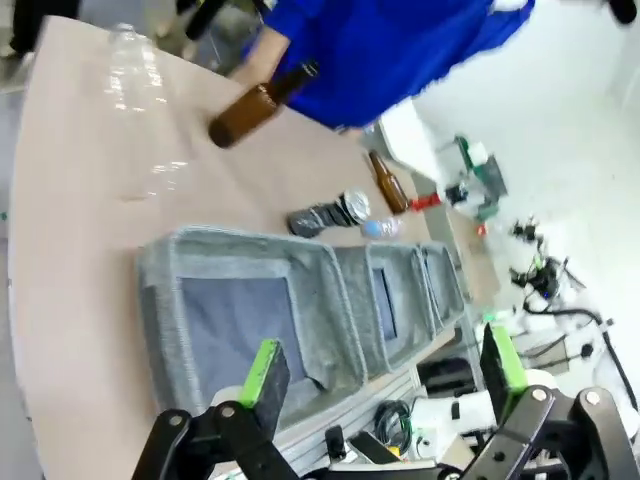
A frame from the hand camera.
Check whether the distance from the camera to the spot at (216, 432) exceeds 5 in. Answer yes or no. no
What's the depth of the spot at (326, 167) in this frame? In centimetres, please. 80.5 cm
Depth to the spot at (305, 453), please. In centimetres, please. 62.8 cm
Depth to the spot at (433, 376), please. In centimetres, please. 220.9 cm
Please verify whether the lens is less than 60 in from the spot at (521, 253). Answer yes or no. no
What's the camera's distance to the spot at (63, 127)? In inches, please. 12.6 in
